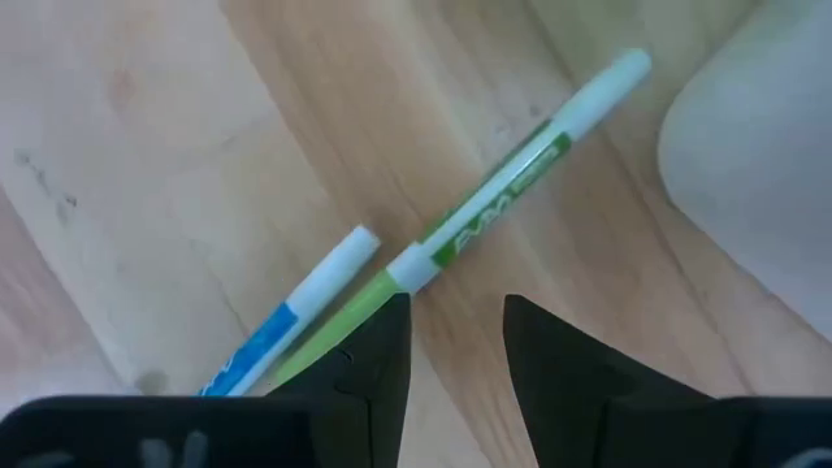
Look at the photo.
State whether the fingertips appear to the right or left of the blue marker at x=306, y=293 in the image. right
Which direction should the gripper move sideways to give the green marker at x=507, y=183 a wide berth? left
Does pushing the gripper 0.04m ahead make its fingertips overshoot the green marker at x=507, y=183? yes
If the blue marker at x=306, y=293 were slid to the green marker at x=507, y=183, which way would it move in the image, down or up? up
